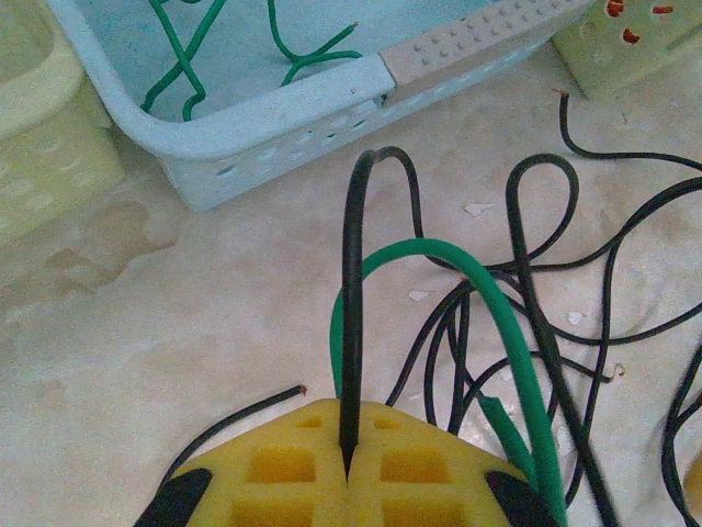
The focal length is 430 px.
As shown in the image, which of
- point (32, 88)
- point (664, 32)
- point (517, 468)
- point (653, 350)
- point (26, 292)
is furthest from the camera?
point (653, 350)

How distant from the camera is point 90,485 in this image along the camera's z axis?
0.151 m

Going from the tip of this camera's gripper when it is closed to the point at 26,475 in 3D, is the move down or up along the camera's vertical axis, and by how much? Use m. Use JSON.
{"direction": "down", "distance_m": 0.038}

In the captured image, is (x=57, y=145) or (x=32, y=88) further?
(x=57, y=145)

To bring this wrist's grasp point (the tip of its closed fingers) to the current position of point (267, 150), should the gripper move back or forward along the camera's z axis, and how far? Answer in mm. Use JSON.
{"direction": "forward", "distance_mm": 52}

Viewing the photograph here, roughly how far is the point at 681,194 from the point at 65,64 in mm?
264

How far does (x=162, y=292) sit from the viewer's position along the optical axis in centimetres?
16.8

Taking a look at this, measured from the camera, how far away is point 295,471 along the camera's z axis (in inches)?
2.86

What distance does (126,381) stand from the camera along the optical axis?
0.522 ft

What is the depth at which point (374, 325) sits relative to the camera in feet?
0.608

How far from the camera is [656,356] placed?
21.6 cm

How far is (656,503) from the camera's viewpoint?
0.201 meters

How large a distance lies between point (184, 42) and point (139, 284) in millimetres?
105

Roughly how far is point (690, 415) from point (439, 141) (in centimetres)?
18.3

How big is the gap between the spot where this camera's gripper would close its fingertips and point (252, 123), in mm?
71

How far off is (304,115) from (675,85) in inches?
10.39

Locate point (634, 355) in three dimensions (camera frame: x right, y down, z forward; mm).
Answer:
(145, 44, 213)

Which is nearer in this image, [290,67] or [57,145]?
[57,145]

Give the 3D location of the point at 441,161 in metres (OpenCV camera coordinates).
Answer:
(0.047, -0.050, 0.207)

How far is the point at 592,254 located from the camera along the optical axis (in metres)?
0.216

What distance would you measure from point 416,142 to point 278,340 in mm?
112

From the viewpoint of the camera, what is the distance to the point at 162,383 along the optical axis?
162 mm

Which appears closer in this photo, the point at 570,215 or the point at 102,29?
the point at 102,29

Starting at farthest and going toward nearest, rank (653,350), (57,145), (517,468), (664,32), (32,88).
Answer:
1. (653,350)
2. (664,32)
3. (57,145)
4. (32,88)
5. (517,468)

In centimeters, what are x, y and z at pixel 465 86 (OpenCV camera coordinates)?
(5.9, -8.7, 20.7)

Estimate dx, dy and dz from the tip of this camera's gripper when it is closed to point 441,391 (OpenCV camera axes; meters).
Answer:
(0.042, 0.020, 0.093)

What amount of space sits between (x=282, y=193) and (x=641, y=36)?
0.578ft
